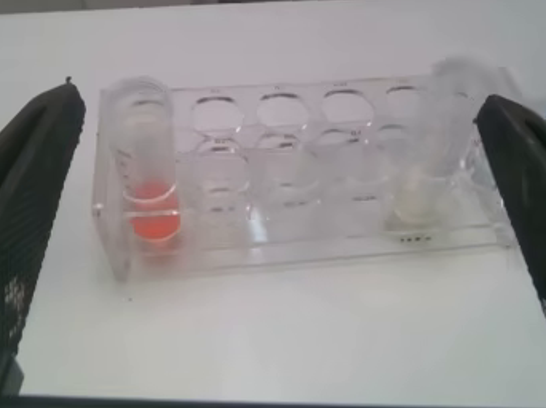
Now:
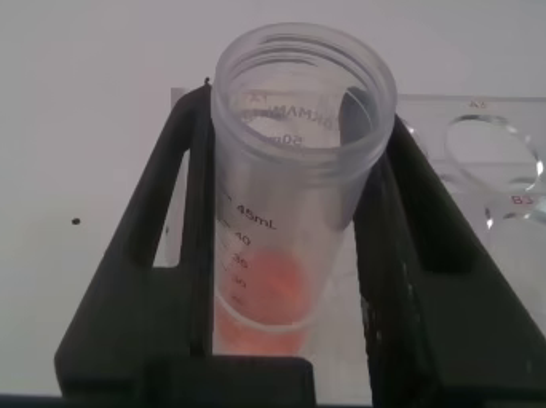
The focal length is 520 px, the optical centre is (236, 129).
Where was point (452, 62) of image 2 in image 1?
[316, 71]
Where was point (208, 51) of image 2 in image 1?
[146, 80]
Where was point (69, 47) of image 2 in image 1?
[55, 86]
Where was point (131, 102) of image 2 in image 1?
[94, 117]
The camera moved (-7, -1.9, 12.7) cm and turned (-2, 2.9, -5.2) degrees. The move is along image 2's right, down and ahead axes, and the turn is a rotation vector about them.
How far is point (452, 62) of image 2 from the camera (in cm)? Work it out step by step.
Same point in image 1: (316, 71)
Lens distortion: small
Without the rotation = (316, 71) rotated by (2, -2.9, 5.2) degrees = (295, 59)
Shift in x = 295 - 452 = -157 px
Pixels from centre = 295 - 236 = 59 px
Depth = (focal length * move right - pixels from centre * move ahead) / shift = (520 * (-7) - 59 * 12.7) / (-157) = (-3640 - 749.3) / (-157) = -4389.3 / (-157) = 28.0 cm
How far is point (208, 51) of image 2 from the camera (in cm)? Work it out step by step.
Same point in image 1: (146, 80)
Lens distortion: small
Without the rotation = (146, 80) rotated by (2, -2.9, 5.2) degrees = (124, 52)
Shift in x = 124 - 208 = -84 px
Pixels from centre = 124 - 236 = -112 px
Depth = (focal length * move right - pixels from centre * move ahead) / shift = (520 * (-7) - (-112) * 12.7) / (-84) = (-3640 - (-1422.4)) / (-84) = -2217.6 / (-84) = 26.4 cm
